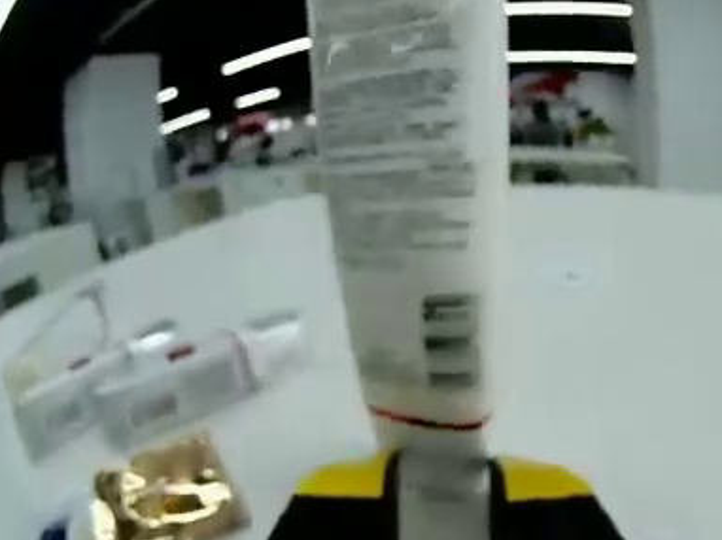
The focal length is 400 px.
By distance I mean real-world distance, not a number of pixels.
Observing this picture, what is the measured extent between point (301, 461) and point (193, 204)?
11.747ft

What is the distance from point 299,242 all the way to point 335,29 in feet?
1.534

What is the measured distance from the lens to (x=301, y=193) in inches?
105.51

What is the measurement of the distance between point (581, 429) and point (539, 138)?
422.8 centimetres

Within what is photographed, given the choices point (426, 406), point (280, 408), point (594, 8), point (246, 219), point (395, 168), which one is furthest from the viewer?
point (594, 8)

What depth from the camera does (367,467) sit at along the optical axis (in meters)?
0.101

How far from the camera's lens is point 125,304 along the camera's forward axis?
15.52 inches

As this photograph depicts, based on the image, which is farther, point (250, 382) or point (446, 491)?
point (250, 382)

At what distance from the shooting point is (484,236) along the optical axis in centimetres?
8.6

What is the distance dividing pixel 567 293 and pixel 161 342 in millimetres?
280

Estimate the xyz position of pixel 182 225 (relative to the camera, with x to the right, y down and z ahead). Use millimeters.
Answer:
(-1644, -402, 3395)

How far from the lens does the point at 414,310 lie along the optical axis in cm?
9.5

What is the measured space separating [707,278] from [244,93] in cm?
549.8

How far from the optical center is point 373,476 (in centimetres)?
9.5

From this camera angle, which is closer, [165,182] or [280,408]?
[280,408]

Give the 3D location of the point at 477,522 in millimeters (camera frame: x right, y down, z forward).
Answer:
(35, 84, 110)

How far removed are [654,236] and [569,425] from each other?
0.355 m

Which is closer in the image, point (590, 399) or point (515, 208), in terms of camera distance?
point (590, 399)

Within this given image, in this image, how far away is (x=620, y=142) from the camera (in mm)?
3921

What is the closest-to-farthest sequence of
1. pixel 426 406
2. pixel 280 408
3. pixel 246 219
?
pixel 426 406 → pixel 280 408 → pixel 246 219

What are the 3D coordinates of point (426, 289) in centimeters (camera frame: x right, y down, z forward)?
(1.5, 0.5, 9.3)

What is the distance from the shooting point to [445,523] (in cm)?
11.3

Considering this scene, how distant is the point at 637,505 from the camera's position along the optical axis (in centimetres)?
9.5
